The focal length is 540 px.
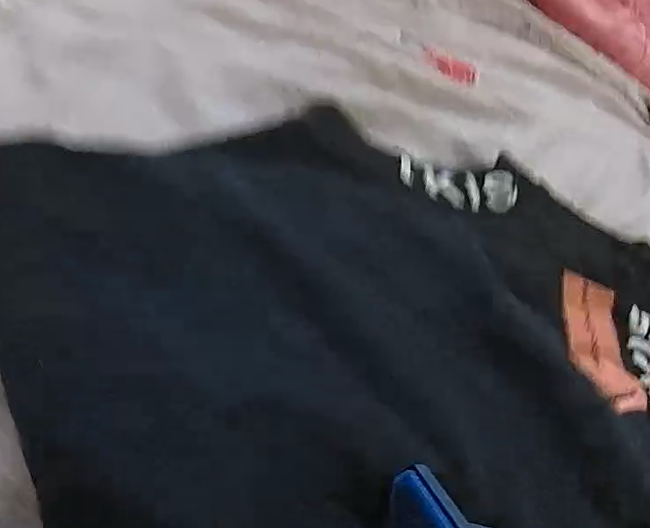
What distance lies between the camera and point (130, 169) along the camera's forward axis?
151 mm

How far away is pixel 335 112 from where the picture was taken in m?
0.250

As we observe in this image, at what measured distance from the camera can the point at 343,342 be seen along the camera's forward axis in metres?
0.145

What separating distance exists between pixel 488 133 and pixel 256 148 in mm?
200

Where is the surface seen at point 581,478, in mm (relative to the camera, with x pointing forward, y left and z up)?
(160, -92, -67)

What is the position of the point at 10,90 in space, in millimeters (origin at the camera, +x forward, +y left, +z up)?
(195, 129, 79)

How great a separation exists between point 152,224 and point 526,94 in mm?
397

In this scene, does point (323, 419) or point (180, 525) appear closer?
point (180, 525)

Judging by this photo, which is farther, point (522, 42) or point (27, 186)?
point (522, 42)

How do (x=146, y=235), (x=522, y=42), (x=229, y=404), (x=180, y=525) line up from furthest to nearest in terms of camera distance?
(x=522, y=42) > (x=146, y=235) > (x=229, y=404) > (x=180, y=525)

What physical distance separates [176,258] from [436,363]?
0.081m

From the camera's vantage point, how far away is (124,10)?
266 mm

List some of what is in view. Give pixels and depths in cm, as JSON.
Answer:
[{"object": "black sweatshirt", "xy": [228, 342], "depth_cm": 13.0}]

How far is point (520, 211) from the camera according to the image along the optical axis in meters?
0.283

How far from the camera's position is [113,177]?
0.147 metres

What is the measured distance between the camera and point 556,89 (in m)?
0.500

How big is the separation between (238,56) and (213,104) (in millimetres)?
52

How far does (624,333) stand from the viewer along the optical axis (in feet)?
0.803
